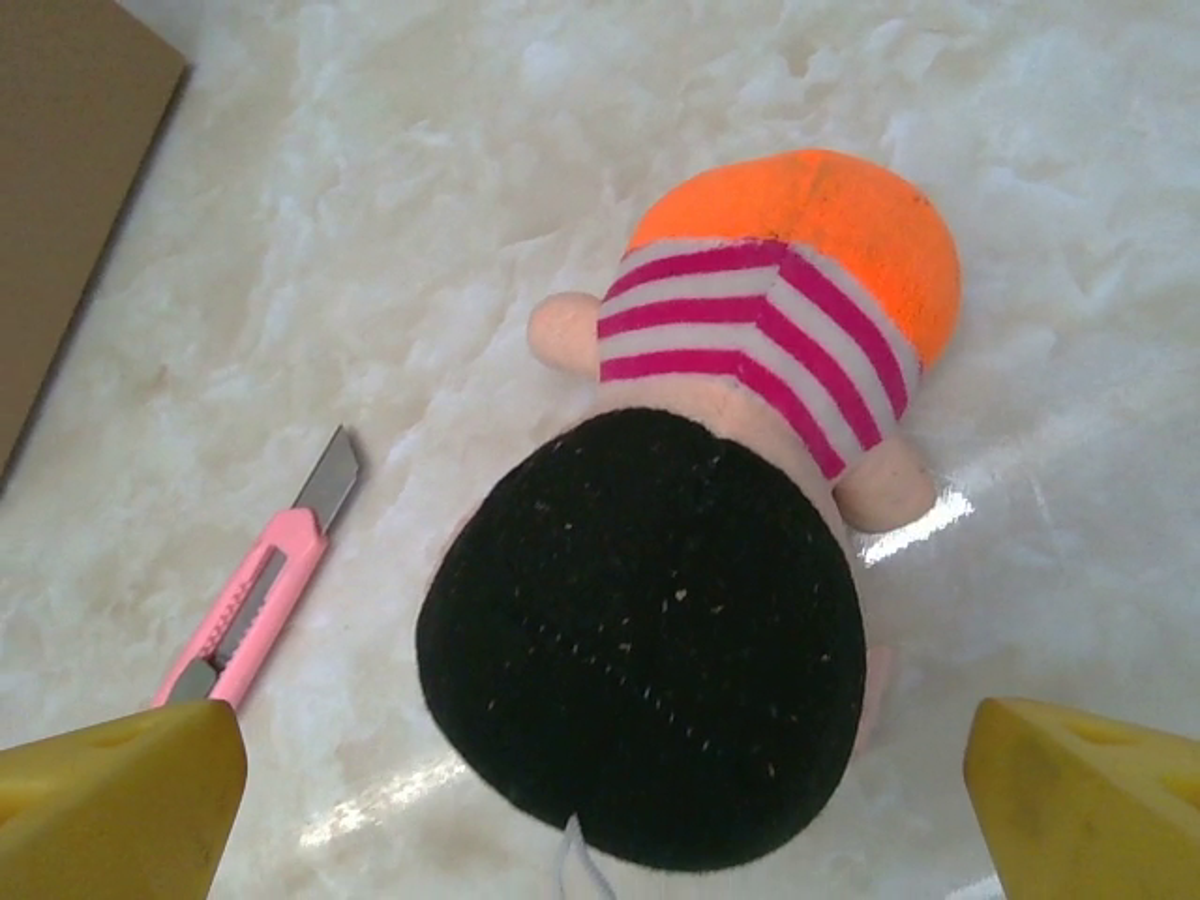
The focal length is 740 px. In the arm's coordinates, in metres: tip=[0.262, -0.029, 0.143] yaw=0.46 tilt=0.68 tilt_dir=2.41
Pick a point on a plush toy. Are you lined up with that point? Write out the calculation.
Plush toy: at (644, 657)
Where the gripper would land, going straight down: (672, 691)
Gap right in the image ≈ -0.005 m
Gap up in the image ≈ 0.006 m
Image right, in the arm's axes = (cos(yaw), sin(yaw)) = (cos(0.46), sin(0.46)) = (0.896, 0.444)
Image up, in the arm's axes = (-sin(yaw), cos(yaw)) = (-0.444, 0.896)
Move = gap right * image right + gap up * image up = -0.005 * (0.896, 0.444) + 0.006 * (-0.444, 0.896) = (-0.007, 0.003) m
New position = tip + move = (0.262, -0.029) + (-0.007, 0.003) = (0.255, -0.026) m
Distance to move = sqrt((-0.007)^2 + 0.003^2) = 0.008 m
Lined up (within 0.02 m)? 0.008 < 0.02, so yes
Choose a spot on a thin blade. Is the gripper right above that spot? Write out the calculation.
Thin blade: at (327, 488)
Where the gripper would land, going straight down: (672, 691)
Gap right in the image ≈ -0.138 m
Gap up in the image ≈ 0.054 m
Image right, in the arm's axes = (cos(yaw), sin(yaw)) = (cos(0.46), sin(0.46)) = (0.896, 0.444)
Image up, in the arm's axes = (-sin(yaw), cos(yaw)) = (-0.444, 0.896)
Move = gap right * image right + gap up * image up = -0.138 * (0.896, 0.444) + 0.054 * (-0.444, 0.896) = (-0.148, -0.013) m
New position = tip + move = (0.262, -0.029) + (-0.148, -0.013) = (0.114, -0.042) m
Distance to move = sqrt((-0.148)^2 + (-0.013)^2) = 0.149 m
Lined up (within 0.02 m)? 0.149 >= 0.02, so no
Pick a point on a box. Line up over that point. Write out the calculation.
Box: at (89, 79)
Where the gripper would land, going straight down: (672, 691)
Gap right in the image ≈ -0.230 m
Gap up in the image ≈ 0.210 m
Image right, in the arm's axes = (cos(yaw), sin(yaw)) = (cos(0.46), sin(0.46)) = (0.896, 0.444)
Image up, in the arm's axes = (-sin(yaw), cos(yaw)) = (-0.444, 0.896)
Move = gap right * image right + gap up * image up = -0.230 * (0.896, 0.444) + 0.210 * (-0.444, 0.896) = (-0.299, 0.086) m
New position = tip + move = (0.262, -0.029) + (-0.299, 0.086) = (-0.037, 0.057) m
Distance to move = sqrt((-0.299)^2 + 0.086^2) = 0.311 m
Lined up before moving (within 0.02 m)? 0.311 >= 0.02, so no
